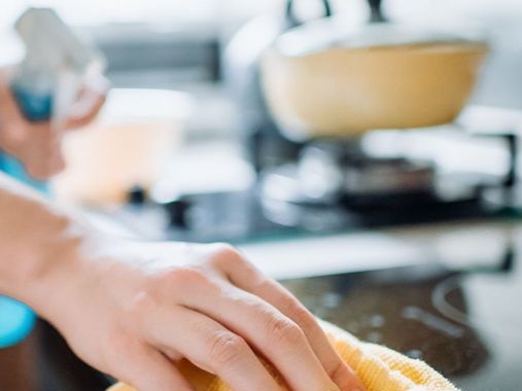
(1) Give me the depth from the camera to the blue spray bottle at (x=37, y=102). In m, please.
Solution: 1.030 m
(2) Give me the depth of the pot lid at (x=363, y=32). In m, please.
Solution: 1.120 m
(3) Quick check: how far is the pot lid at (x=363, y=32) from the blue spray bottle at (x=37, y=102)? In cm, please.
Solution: 31.3 cm
